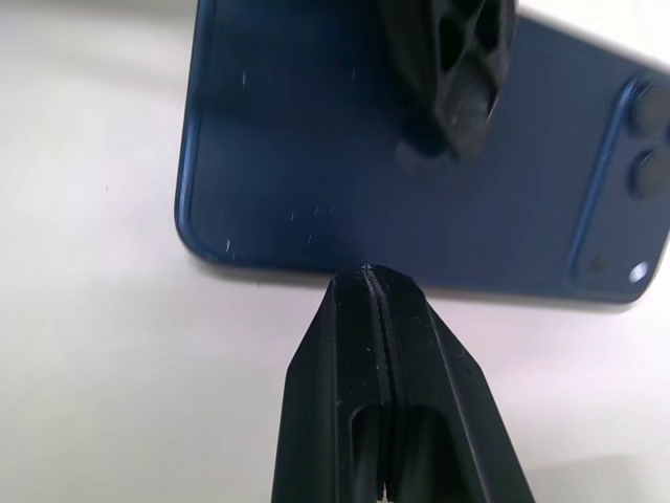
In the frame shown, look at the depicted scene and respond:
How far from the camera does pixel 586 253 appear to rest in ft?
0.438

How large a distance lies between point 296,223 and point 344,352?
0.043 metres

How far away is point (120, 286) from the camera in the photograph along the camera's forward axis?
104 mm

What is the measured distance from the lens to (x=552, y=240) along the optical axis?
12.7 centimetres

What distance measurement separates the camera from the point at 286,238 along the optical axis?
3.87 inches

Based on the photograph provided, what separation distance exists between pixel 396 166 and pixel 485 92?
0.085ft

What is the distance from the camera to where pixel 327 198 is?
0.322ft

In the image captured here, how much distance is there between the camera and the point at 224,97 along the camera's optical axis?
91 millimetres

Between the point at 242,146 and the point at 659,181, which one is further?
the point at 659,181

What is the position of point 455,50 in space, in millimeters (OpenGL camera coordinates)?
(26, 41, -84)

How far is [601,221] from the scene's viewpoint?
0.134m

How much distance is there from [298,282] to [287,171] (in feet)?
0.091

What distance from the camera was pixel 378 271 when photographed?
8.2 cm

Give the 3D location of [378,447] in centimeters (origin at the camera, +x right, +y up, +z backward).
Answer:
(0.7, -2.7, -5.7)

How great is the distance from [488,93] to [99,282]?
10.5cm

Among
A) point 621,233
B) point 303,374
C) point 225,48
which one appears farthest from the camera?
point 621,233

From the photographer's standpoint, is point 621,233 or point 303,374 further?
point 621,233

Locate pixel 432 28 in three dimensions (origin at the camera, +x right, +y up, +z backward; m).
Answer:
(0.020, 0.043, -0.079)

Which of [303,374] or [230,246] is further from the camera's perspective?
[230,246]

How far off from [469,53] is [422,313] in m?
0.056

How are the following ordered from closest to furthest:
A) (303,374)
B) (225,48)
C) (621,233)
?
(303,374) < (225,48) < (621,233)

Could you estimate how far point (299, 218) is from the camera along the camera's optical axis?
0.098 metres

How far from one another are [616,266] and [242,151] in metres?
0.130
